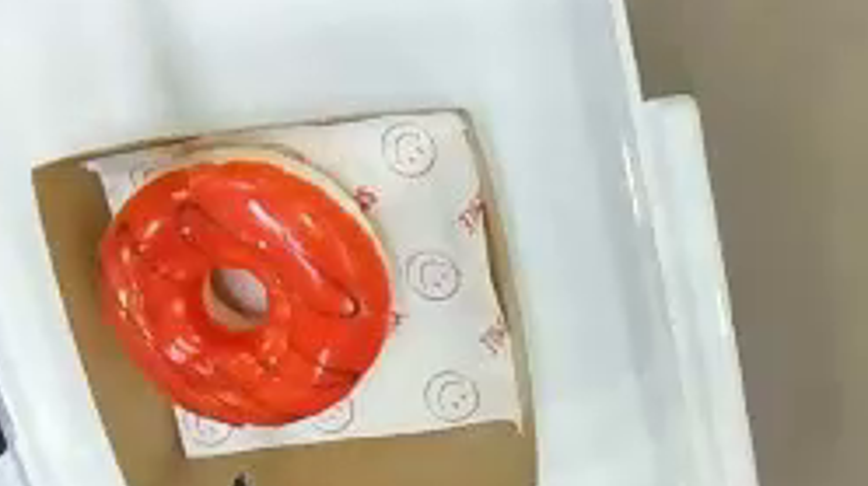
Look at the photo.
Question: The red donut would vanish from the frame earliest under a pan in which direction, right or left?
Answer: right

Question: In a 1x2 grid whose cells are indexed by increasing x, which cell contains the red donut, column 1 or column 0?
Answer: column 0

